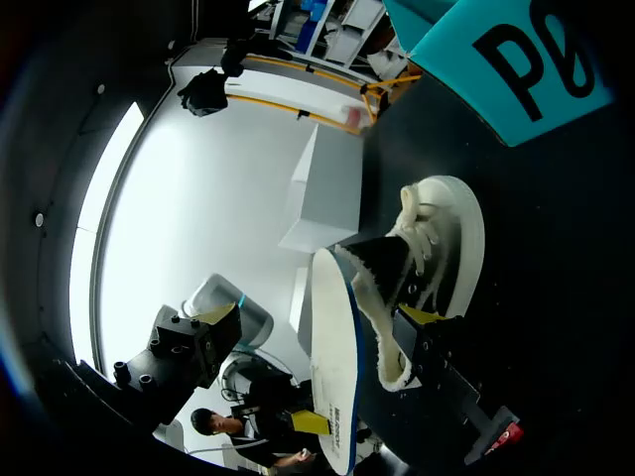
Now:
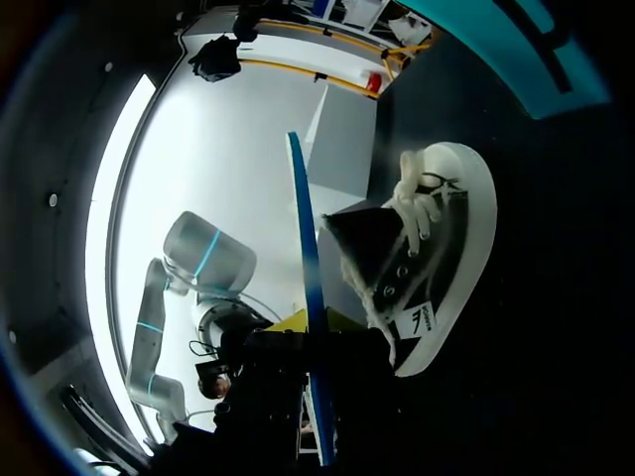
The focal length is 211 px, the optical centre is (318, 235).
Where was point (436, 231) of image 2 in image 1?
[436, 252]
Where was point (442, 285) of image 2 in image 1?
[445, 296]
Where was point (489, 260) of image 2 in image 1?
[482, 271]
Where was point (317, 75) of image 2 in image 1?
[300, 113]
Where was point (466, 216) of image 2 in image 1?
[460, 237]
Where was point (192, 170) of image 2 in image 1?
[179, 206]
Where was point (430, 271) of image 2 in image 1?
[434, 286]
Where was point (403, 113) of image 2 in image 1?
[391, 150]
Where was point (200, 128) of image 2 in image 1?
[187, 164]
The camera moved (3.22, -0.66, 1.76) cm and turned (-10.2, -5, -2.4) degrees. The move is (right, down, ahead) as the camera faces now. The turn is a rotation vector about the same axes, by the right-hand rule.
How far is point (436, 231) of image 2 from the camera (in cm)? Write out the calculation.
In image 1: (436, 252)
Lens distortion: too large to triangulate
Depth ≈ 14.8 cm
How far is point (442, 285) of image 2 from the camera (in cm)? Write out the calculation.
In image 1: (445, 296)
Lens distortion: too large to triangulate
Depth ≈ 14.7 cm
